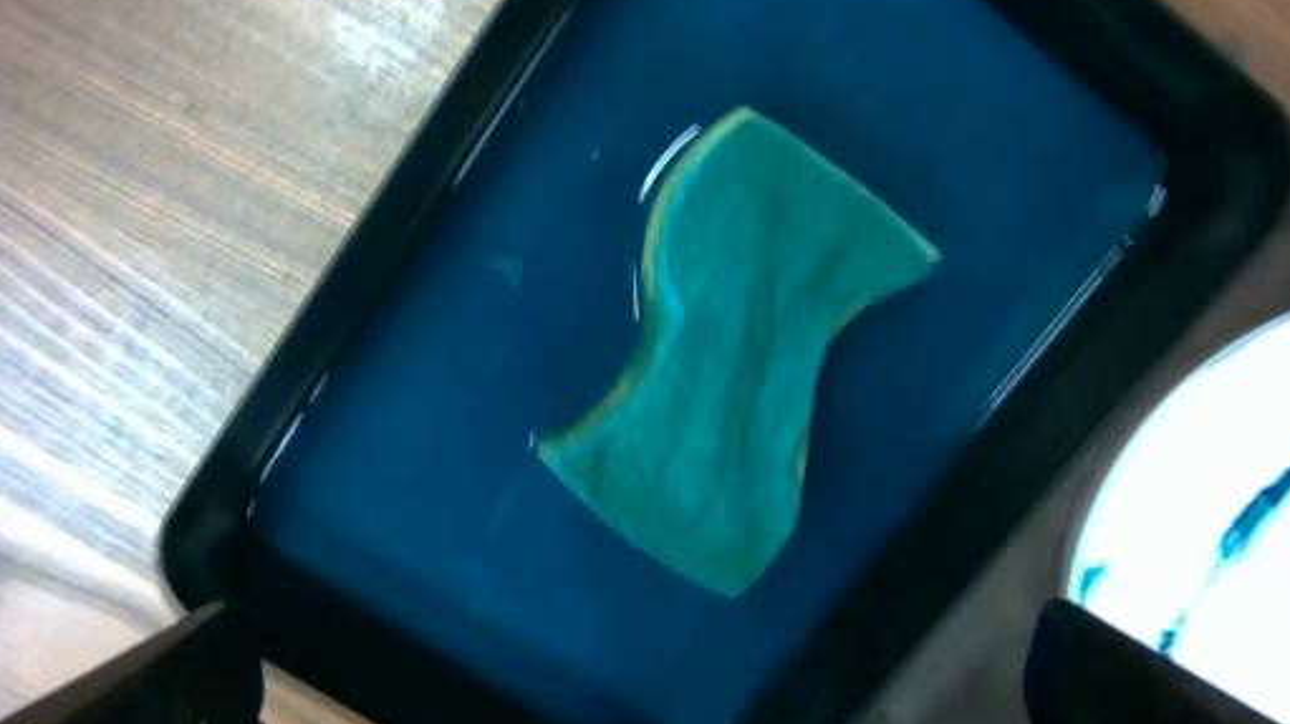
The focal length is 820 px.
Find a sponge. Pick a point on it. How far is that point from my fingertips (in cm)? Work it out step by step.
Where the fingertips would meet: pixel (637, 647), depth ≈ 9.5 cm
Sponge: pixel (776, 243), depth ≈ 20.8 cm
Forward = object depth - fingertip depth = 20.8 - 9.5 = 11.3 cm
Right of the fingertips ≈ 3.4 cm
Down from the fingertips ≈ -6.3 cm
Straight-line distance = √(forward² + right² + down²) = √(11.3² + 3.4² + (-6.3)²) = 13.4 cm
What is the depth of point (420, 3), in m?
0.225
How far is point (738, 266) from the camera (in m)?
0.209
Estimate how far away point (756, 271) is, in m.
0.209
